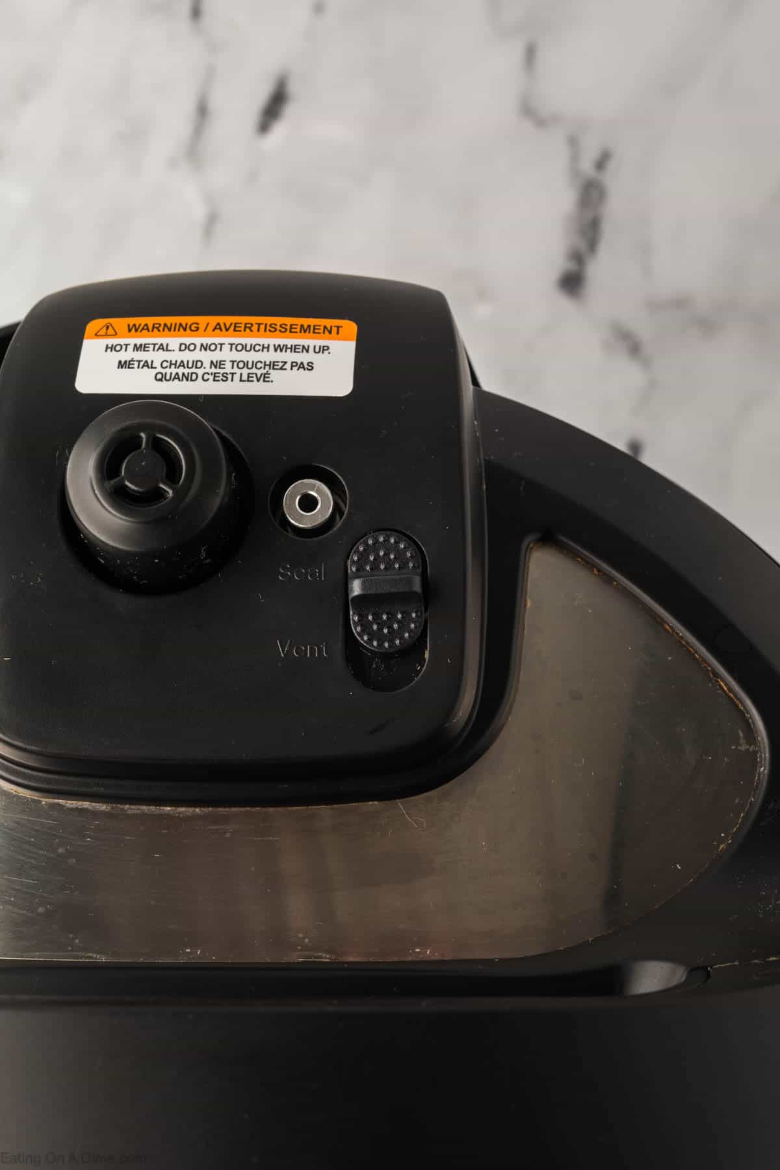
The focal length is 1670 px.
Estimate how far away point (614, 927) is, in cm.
34.3
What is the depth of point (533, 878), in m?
0.349
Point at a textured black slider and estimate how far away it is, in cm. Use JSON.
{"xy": [386, 592], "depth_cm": 33.5}
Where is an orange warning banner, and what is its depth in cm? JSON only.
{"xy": [218, 327], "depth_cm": 35.6}
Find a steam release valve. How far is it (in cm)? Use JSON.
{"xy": [152, 496], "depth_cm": 32.5}
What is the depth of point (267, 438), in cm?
34.5
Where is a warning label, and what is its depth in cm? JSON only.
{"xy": [216, 355], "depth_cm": 35.2}
